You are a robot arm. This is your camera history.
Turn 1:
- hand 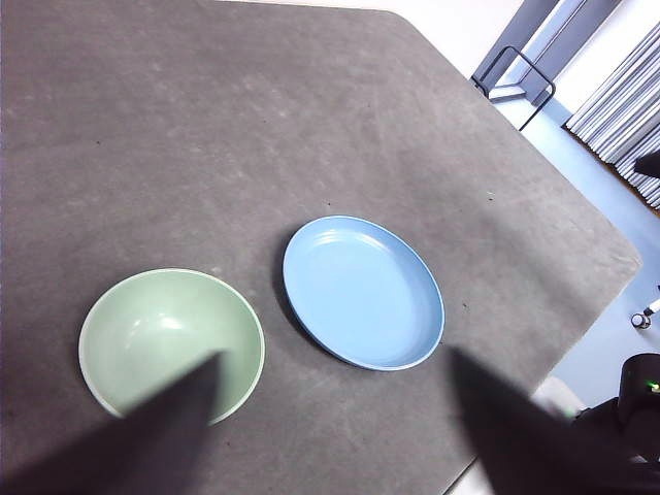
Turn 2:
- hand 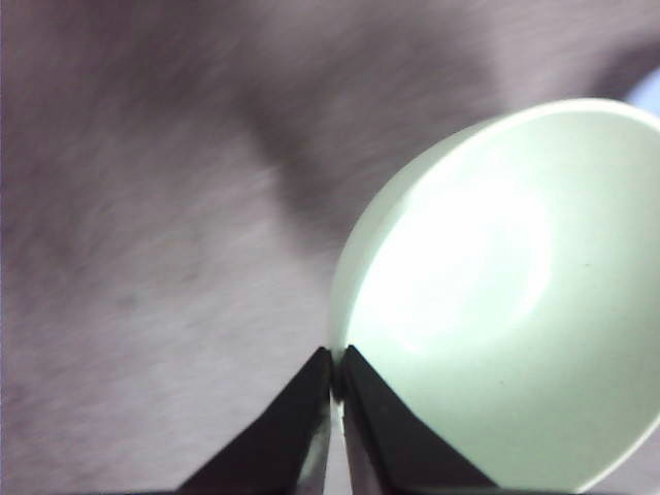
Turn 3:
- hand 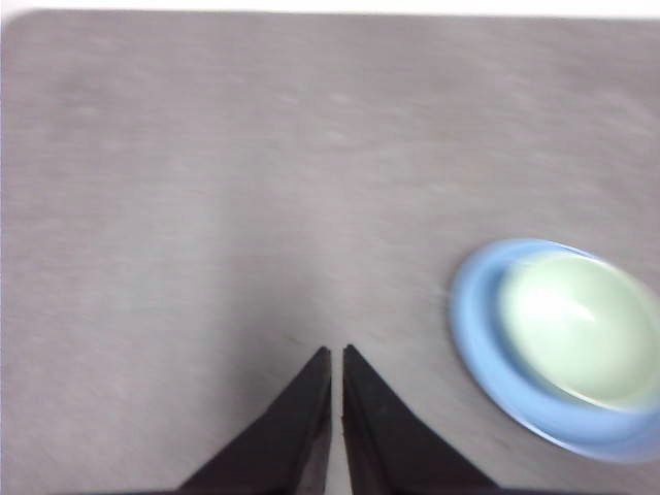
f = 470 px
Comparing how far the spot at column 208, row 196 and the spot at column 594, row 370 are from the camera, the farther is the spot at column 208, row 196.
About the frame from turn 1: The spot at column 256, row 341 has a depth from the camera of 416 mm.
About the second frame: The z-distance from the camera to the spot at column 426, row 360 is 189 mm.
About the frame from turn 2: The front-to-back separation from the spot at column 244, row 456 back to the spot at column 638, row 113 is 54 mm.
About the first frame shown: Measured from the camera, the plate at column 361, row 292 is 536 mm away.
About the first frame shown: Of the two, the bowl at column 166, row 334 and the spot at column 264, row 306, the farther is the spot at column 264, row 306.
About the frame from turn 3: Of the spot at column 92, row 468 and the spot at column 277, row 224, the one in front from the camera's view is the spot at column 92, row 468.
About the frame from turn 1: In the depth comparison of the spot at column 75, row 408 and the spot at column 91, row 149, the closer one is the spot at column 75, row 408.
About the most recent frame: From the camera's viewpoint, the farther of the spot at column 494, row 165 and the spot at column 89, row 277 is the spot at column 494, row 165.
